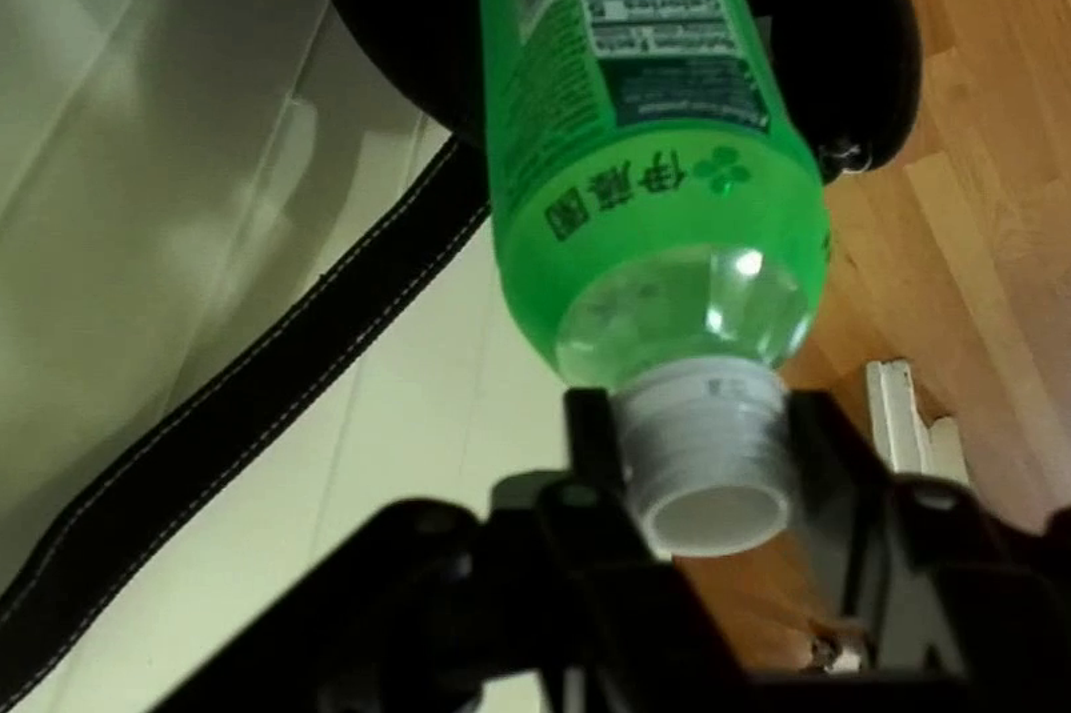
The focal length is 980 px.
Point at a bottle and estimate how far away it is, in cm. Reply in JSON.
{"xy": [643, 108], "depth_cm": 17.3}
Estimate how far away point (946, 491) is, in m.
0.128
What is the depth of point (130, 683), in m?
0.338
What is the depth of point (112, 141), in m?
0.382
